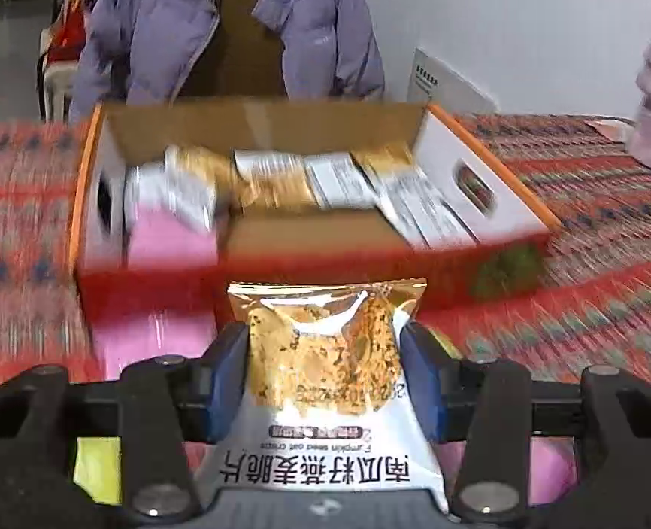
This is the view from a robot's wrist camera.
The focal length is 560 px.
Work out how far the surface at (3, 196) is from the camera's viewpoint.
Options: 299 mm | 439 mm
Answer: 439 mm
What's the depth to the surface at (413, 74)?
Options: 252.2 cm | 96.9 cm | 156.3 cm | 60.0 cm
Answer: 156.3 cm
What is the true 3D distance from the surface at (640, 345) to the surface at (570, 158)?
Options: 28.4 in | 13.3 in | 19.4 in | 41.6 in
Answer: 13.3 in
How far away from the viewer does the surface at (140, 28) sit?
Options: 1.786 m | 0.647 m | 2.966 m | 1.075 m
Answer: 1.075 m
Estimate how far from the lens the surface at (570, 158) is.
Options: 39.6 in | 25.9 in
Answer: 25.9 in
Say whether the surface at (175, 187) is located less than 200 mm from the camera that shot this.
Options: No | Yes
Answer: No
